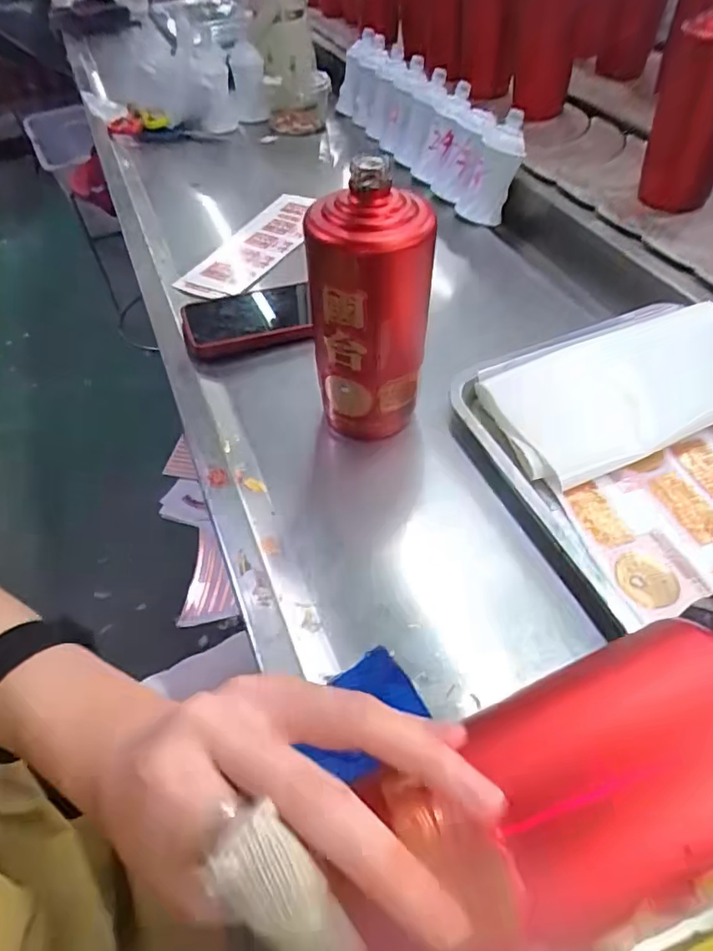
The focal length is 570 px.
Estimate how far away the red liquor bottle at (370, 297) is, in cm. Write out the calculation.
Edge pixels: (370, 156), (370, 441)
Physical span ≈ 20.3 cm
Apparent span = 441 - 156 = 285 px
Distance from the camera = focal length · physical span / apparent span = 570 · 20.3 / 285 = 40.6 cm
